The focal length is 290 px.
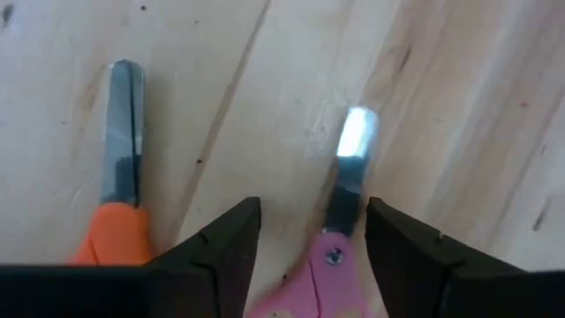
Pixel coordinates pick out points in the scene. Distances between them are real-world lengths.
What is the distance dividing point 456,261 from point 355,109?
55mm

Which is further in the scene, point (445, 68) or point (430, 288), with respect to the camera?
point (445, 68)

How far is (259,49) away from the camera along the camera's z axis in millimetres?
93

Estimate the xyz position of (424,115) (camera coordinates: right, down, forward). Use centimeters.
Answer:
(5.0, -1.6, 10.1)

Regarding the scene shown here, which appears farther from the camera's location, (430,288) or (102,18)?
(102,18)

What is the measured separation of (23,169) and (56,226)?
2.1cm

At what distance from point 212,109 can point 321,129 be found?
0.037 m

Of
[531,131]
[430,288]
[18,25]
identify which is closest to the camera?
[430,288]

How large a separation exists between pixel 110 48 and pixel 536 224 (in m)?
0.165

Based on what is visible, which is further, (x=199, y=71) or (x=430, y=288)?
(x=199, y=71)

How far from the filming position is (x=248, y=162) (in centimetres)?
9.7

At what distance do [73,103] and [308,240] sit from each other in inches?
3.52

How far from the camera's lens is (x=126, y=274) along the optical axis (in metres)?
0.035

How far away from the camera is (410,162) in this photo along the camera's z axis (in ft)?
0.338

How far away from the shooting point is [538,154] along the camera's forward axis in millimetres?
107

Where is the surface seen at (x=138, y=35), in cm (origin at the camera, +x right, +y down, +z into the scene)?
(-4.5, -3.9, 8.9)

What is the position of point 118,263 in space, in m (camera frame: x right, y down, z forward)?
(-0.051, 0.032, 0.089)

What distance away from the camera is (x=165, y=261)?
0.061 m

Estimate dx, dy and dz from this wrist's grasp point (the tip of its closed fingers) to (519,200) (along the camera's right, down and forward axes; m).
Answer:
(0.080, -0.003, 0.000)

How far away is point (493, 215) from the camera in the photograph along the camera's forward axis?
109mm

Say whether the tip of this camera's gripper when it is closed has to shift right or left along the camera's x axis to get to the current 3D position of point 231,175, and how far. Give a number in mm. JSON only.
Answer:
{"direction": "left", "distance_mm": 28}

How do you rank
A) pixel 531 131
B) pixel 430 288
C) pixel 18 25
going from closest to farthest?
pixel 430 288 → pixel 18 25 → pixel 531 131

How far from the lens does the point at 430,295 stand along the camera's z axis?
0.064 metres

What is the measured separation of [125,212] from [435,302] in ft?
0.289

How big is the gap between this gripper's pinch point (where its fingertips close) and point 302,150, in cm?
2.5

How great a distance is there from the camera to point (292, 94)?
9.6cm

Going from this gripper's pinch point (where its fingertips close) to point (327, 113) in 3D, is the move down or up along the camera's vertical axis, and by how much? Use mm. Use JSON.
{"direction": "up", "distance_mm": 34}
